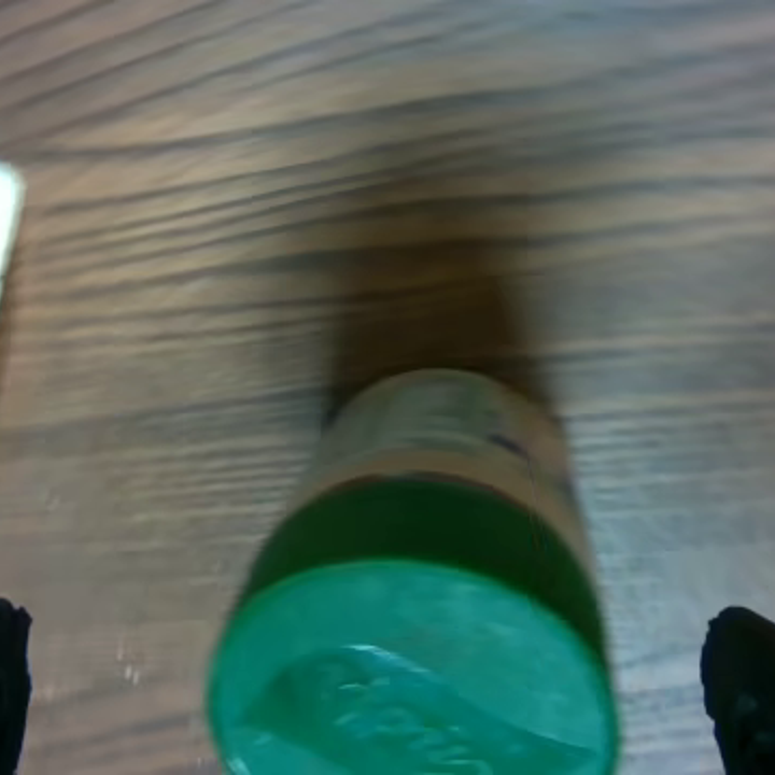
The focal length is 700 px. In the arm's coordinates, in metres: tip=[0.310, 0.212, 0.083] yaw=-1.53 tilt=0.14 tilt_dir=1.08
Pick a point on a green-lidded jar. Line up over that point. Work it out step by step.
Green-lidded jar: at (412, 655)
Where the gripper would land: (383, 631)
Error right in the image ≈ 0.004 m
Error up in the image ≈ -0.003 m
Image right, in the arm's axes = (cos(yaw), sin(yaw)) = (cos(-1.53), sin(-1.53)) = (0.041, -0.999)
Image up, in the arm's axes = (-sin(yaw), cos(yaw)) = (0.999, 0.041)
Move = error right × image right + error up × image up = 0.004 × (0.041, -0.999) + (-0.003) × (0.999, 0.041) = (-0.003, -0.004) m
New position = tip + move = (0.310, 0.212) + (-0.003, -0.004) = (0.307, 0.208) m
Length of the move = √((-0.003)² + (-0.004)²) = 0.005 m
Lined up to begin with (within 0.02 m)? 0.005 < 0.02, so yes
